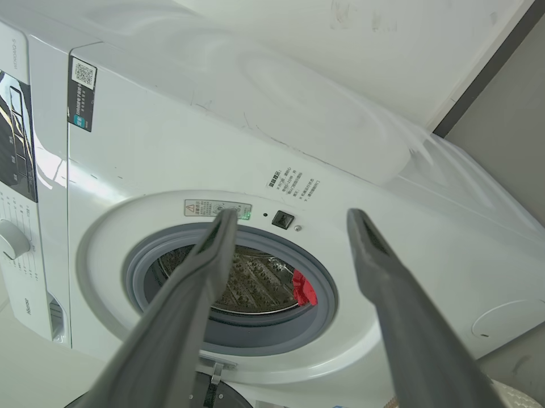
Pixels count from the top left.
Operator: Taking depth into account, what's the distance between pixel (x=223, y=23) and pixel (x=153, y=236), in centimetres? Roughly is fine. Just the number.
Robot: 62
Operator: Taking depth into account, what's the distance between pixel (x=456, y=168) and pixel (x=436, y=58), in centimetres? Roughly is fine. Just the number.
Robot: 39
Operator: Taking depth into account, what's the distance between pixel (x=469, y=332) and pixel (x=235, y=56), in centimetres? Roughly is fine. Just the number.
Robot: 59
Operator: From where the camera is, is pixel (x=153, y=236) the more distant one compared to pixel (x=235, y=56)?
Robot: no
